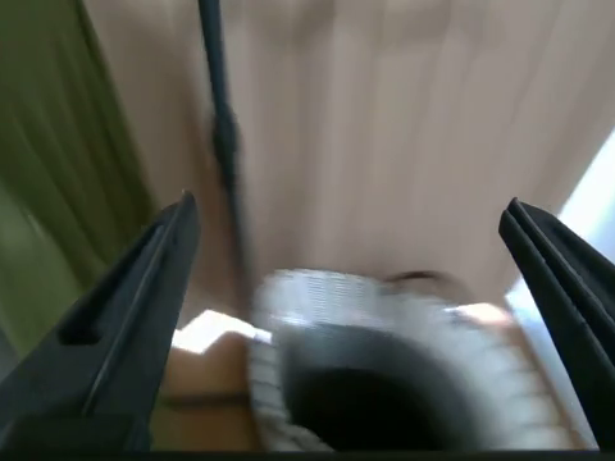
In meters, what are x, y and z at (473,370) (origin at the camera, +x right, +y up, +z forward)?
(0.296, -0.250, 0.735)

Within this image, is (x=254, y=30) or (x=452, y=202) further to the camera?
(x=452, y=202)

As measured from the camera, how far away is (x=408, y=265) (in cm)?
113.4

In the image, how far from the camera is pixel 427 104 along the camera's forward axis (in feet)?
2.633

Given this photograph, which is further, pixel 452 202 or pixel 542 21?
pixel 452 202

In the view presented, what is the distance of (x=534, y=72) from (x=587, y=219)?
0.383 m

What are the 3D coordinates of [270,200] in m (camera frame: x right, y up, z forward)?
(-0.078, 0.066, 0.917)

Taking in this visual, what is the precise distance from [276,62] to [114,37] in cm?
24.7

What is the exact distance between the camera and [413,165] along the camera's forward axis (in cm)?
89.9

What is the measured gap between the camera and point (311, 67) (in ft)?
2.389

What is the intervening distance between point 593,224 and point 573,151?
172 millimetres

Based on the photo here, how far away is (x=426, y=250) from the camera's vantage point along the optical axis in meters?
1.095

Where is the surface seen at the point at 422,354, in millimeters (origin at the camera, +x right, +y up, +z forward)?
(225, -242, 813)

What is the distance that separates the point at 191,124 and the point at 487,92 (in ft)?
1.822

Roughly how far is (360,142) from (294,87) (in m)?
0.182

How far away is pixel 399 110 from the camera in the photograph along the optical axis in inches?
31.75

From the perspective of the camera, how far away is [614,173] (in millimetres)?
842

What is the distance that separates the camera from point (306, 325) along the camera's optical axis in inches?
34.20

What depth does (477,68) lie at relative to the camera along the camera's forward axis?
0.752m

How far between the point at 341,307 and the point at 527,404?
356 millimetres
